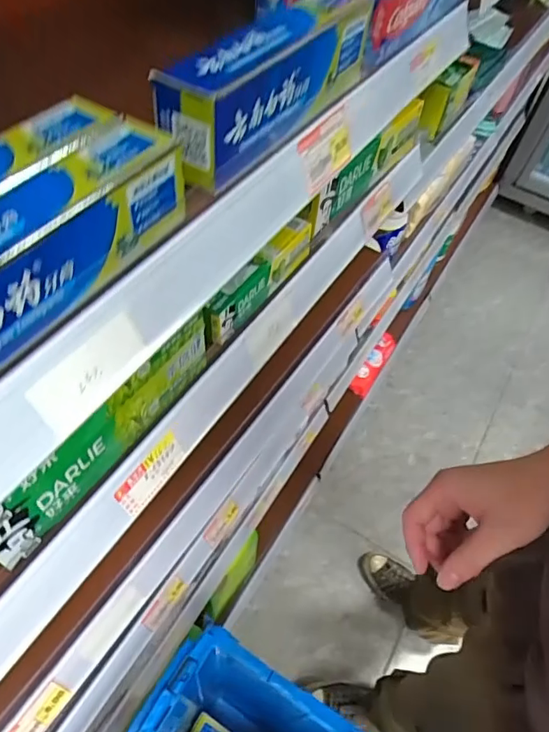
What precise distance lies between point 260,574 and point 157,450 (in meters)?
1.196

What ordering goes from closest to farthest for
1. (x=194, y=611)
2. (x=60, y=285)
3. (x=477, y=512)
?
(x=60, y=285) → (x=477, y=512) → (x=194, y=611)

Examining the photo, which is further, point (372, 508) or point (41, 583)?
point (372, 508)

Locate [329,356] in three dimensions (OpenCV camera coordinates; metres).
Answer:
(0.079, -0.013, 0.733)

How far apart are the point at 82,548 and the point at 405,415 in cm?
168.8

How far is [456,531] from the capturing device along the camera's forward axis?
44.7cm

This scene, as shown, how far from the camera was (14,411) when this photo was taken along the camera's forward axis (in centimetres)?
21.1

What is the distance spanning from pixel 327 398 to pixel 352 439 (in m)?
0.669

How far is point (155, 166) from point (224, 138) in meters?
0.057

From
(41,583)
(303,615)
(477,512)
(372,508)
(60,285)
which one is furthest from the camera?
(372,508)

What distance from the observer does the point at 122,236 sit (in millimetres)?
237

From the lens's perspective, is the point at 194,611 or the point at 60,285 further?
the point at 194,611

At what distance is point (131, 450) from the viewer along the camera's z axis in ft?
1.168

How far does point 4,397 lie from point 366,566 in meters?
1.478

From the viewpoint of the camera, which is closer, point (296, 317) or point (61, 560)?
point (61, 560)

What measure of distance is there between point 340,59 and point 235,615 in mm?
1338

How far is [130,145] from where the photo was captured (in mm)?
236

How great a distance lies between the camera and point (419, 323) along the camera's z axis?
209.8 cm

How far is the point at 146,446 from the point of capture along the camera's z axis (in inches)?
14.34

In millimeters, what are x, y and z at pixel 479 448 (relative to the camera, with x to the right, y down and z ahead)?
(762, 310, 1878)

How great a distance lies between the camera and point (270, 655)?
4.334ft

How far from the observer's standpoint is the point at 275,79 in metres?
0.293

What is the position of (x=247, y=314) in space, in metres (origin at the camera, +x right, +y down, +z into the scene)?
(-0.024, -0.044, 0.433)
